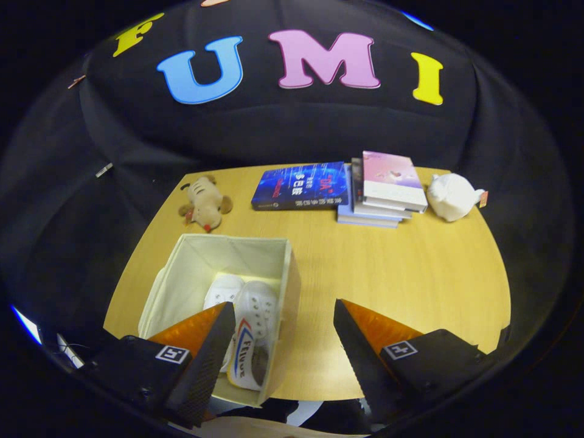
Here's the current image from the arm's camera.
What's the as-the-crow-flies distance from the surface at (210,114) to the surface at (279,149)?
32.9 cm
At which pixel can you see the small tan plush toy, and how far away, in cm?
(205,205), 54.0 cm
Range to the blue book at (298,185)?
54.3 cm
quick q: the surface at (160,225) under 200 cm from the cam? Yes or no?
Yes
